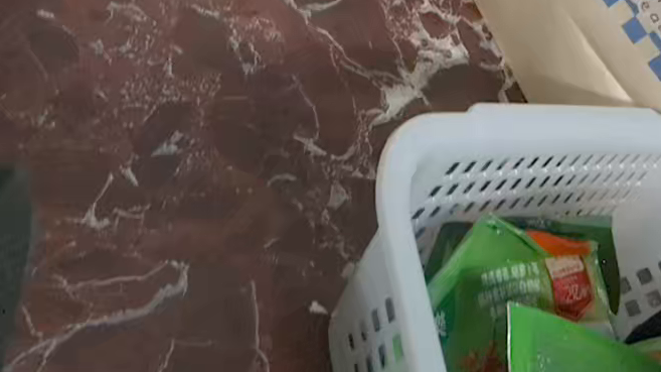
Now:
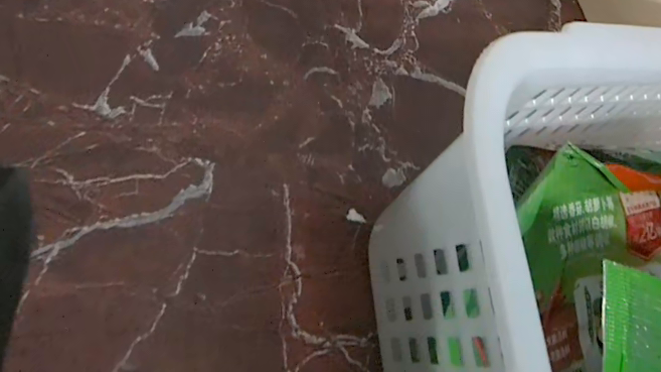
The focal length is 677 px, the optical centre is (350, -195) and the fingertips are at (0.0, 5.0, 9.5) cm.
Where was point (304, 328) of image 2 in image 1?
out of view
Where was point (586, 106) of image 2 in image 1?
[499, 179]
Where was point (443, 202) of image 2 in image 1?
[372, 268]
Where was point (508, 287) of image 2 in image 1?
[414, 324]
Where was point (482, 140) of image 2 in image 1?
[390, 205]
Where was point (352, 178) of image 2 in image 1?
[313, 273]
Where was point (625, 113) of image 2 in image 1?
[543, 187]
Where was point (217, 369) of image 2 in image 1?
out of view
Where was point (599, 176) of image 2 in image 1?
[521, 244]
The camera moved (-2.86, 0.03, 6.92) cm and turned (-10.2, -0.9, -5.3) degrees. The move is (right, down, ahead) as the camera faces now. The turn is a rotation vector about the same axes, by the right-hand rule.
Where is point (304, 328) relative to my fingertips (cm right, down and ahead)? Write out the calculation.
In image 1: out of view, so can't triangulate
Estimated depth ≈ 23.6 cm
Right of the camera ≈ -1.6 cm
Down from the camera ≈ 17.0 cm
From the fingertips = (right, down, depth) - fingertips = (-1.6, 17.0, 23.6) - (0.0, 5.0, 9.5) = (-1.6, 12.0, 14.1) cm
Between the fingers? no
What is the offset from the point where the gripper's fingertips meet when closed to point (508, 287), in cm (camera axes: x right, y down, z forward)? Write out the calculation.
In image 1: (414, 324)
Lens distortion: small
Without the rotation = (414, 324) rotated by (10.2, 0.9, 5.3) degrees = (379, 158)
Disparity in x = 379 - 508 = -129 px
Pixels from centre = 379 - 350 = 29 px
Depth = (focal length * move right - pixels from centre * move ahead) / disparity = (677 * (-2.86) - 29 * 6.92) / (-129) = (-1936.22 - 200.68) / (-129) = -2136.9 / (-129) = 16.6 cm
Right of the camera ≈ 3.9 cm
Down from the camera ≈ 11.0 cm
From the fingertips = (right, down, depth) - fingertips = (3.9, 11.0, 16.6) - (0.0, 5.0, 9.5) = (3.9, 6.0, 7.1) cm
Between the fingers? no
